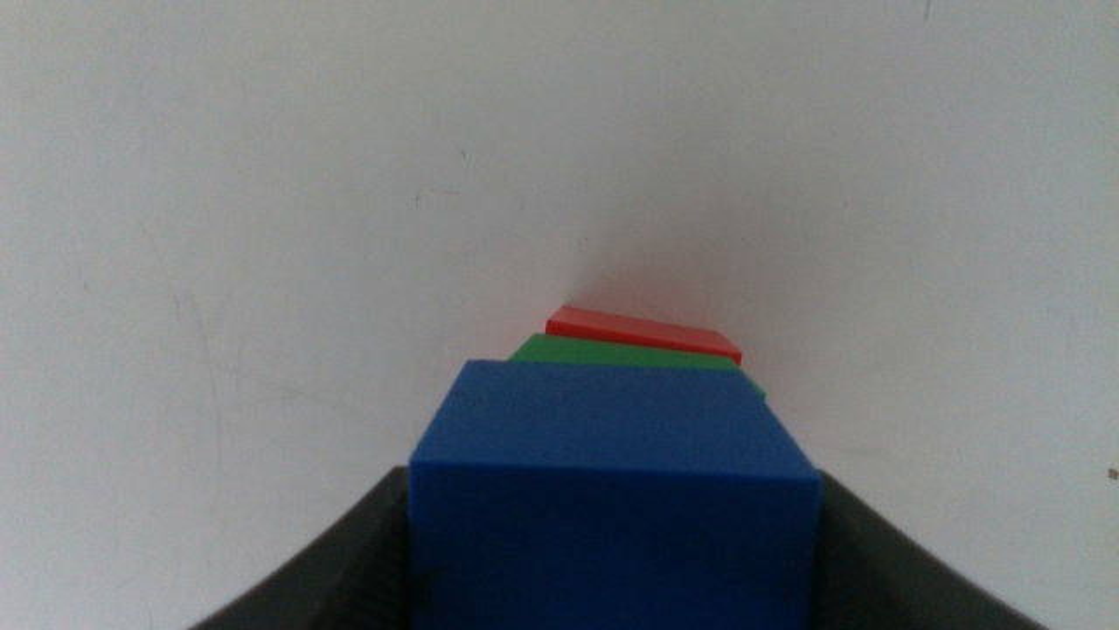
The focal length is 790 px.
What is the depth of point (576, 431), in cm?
11.0
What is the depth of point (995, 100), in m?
0.237
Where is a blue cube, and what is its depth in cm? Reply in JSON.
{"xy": [616, 482], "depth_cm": 9.8}
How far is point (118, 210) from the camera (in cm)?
25.2
